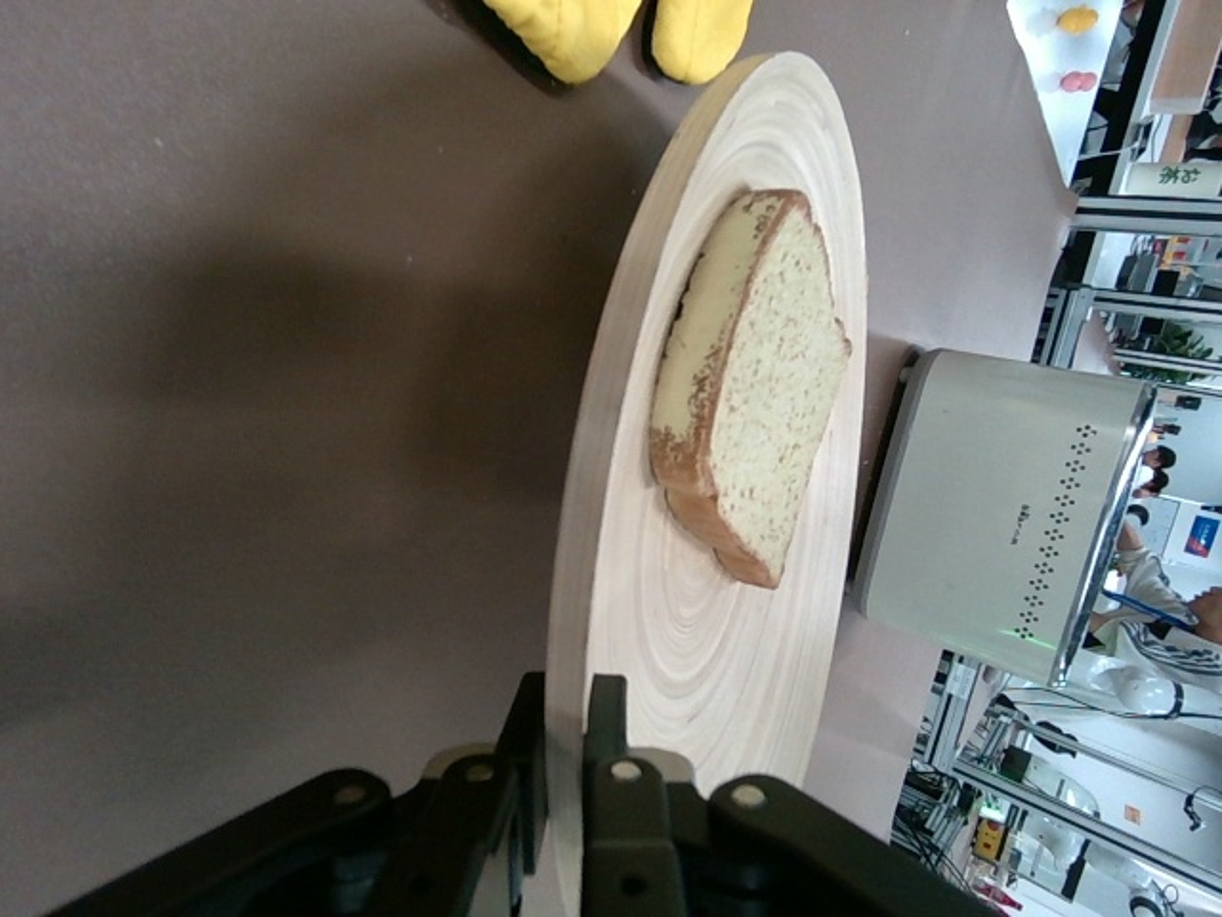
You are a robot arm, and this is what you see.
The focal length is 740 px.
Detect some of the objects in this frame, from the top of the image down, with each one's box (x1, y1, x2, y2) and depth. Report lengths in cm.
bread slice: [649, 189, 852, 588], 19.1 cm
white toaster: [853, 350, 1155, 684], 55.8 cm

